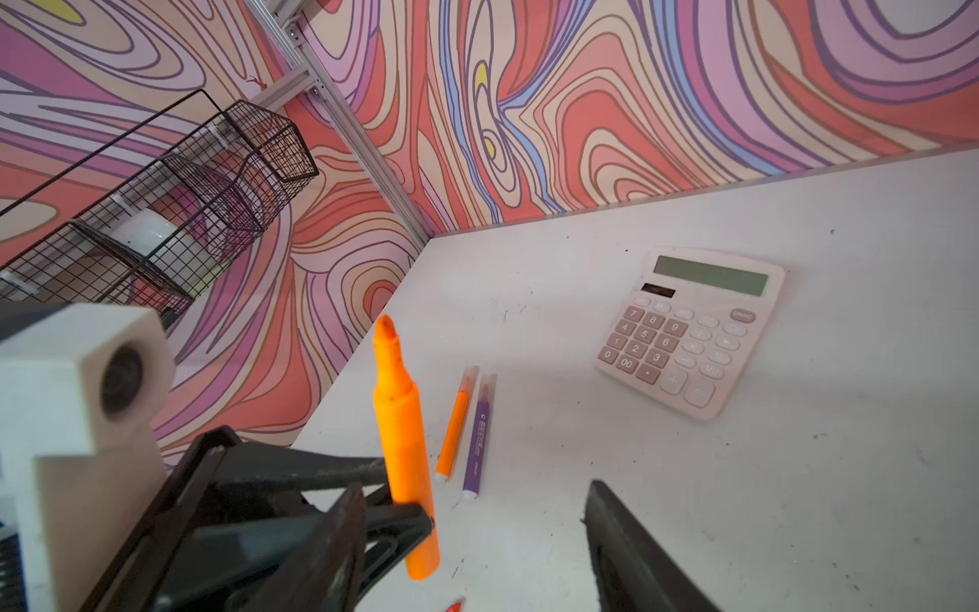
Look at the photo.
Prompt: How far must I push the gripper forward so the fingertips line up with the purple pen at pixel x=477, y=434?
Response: approx. 219 millimetres

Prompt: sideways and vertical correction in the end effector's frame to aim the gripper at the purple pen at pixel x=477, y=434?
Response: 12 millimetres right; 205 millimetres down

